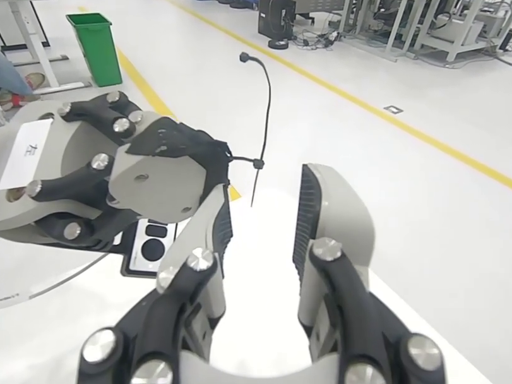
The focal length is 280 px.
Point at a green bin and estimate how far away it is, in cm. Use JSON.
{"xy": [92, 30], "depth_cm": 199.9}
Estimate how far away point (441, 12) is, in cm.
323.0
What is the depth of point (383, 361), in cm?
6.1
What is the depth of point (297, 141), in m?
1.891
